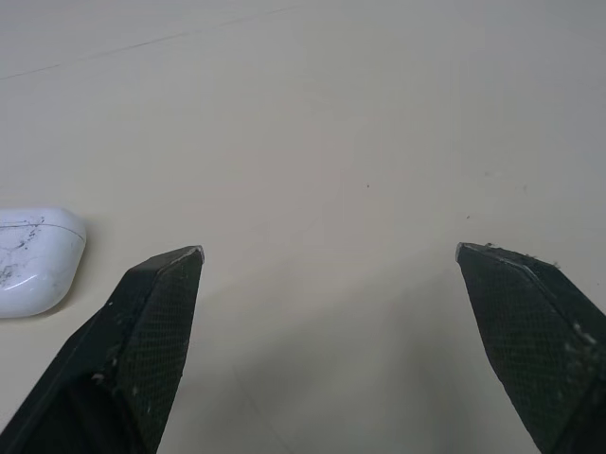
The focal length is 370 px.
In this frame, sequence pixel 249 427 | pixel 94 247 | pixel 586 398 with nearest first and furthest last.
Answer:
pixel 586 398 < pixel 249 427 < pixel 94 247

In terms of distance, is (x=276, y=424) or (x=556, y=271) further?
(x=276, y=424)

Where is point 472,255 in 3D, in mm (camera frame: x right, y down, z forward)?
(43, 8, 93)

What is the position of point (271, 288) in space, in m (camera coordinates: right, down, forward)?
(-0.011, 0.022, 0.132)

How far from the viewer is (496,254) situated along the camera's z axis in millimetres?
84

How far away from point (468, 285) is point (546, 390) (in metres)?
0.033

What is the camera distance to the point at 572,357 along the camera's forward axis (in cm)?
6.0

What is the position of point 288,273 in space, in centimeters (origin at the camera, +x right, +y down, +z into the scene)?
(-0.5, 1.8, 13.6)

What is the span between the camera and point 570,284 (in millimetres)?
68

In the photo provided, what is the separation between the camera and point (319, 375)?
11.4 cm

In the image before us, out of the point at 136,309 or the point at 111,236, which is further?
the point at 111,236

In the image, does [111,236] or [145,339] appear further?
[111,236]

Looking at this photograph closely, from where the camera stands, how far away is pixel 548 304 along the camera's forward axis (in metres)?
0.065

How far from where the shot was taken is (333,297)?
0.131m

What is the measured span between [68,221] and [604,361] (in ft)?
0.516

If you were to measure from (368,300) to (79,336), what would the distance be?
3.57 inches

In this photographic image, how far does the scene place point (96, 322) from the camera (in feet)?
0.206

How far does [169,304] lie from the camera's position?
75mm

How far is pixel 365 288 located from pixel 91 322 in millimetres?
90

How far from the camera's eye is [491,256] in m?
0.084

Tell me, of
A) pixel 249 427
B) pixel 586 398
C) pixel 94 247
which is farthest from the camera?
pixel 94 247

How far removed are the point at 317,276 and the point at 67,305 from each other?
0.296 feet
